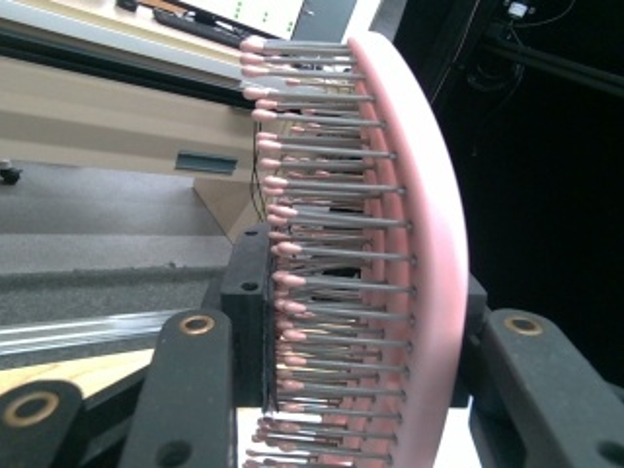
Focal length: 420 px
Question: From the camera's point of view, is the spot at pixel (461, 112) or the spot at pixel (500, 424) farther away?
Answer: The spot at pixel (461, 112).

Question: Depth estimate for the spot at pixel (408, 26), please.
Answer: About 1.163 meters.

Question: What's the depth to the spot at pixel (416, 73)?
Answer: About 1.275 meters.

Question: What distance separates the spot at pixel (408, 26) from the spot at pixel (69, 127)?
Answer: About 0.969 meters.

